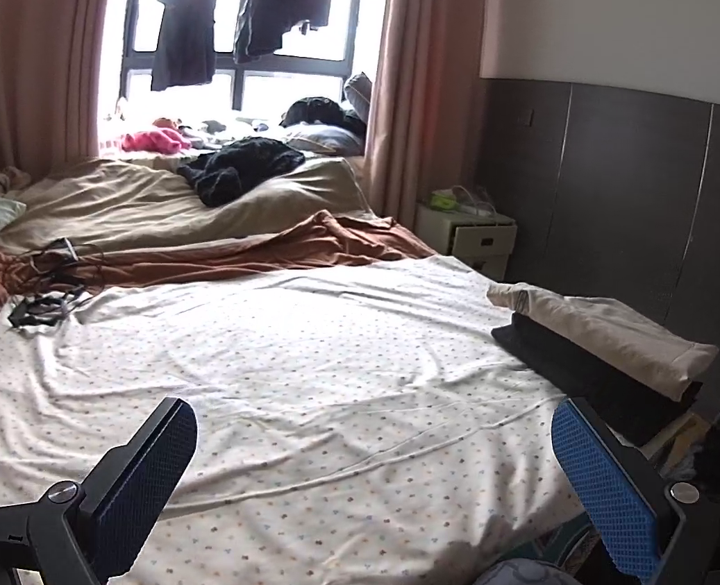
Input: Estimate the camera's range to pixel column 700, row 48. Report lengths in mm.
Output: 1002 millimeters
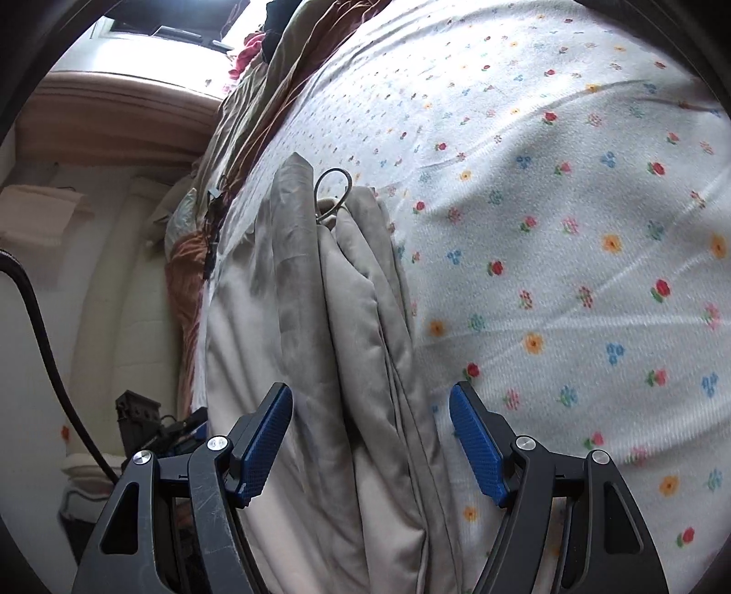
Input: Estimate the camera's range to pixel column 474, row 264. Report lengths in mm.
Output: 110 millimeters
